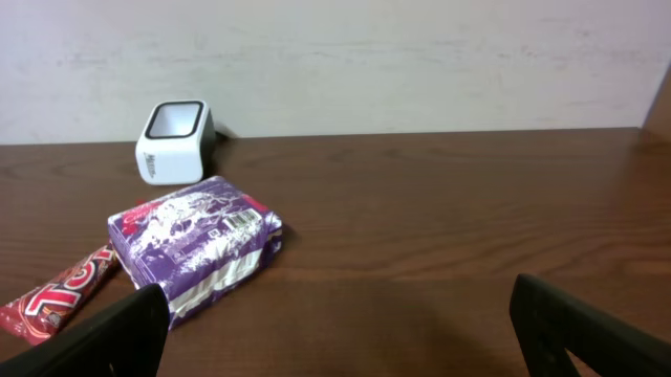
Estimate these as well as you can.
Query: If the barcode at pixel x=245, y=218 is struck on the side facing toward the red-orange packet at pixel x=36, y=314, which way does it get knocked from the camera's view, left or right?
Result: right
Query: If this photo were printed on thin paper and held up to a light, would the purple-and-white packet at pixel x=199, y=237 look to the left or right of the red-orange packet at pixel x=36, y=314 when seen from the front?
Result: right
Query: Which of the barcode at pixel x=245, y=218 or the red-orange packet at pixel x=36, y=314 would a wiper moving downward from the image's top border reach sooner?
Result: the barcode
